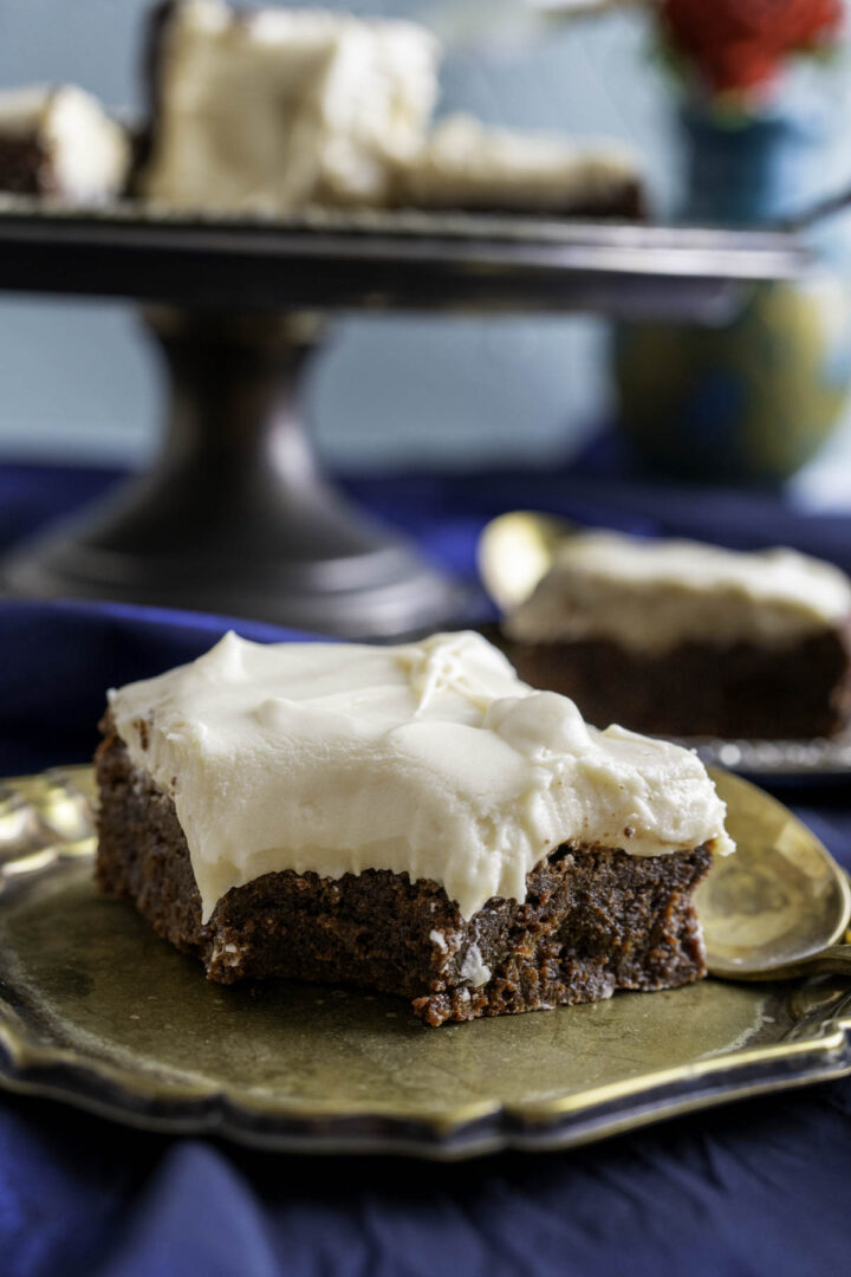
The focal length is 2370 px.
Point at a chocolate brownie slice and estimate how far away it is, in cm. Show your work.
Pixel: (408, 921)
Endpoints: (97, 875), (705, 961)
Size in pixels = √((705 - 97)² + (961 - 875)²) = 614 px
Physical size ≈ 7.8 cm
Depth = focal length × physical size / size in pixels = 2370 × 7.8 / 614 = 30.1 cm
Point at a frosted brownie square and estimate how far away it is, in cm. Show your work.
Pixel: (403, 828)
Endpoints: (97, 771), (700, 879)
Size in pixels = √((700 - 97)² + (879 - 771)²) = 613 px
Physical size ≈ 7.8 cm
Depth = focal length × physical size / size in pixels = 2370 × 7.8 / 613 = 30.2 cm
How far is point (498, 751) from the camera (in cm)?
29.9
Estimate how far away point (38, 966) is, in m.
0.299
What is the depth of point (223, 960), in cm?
29.7
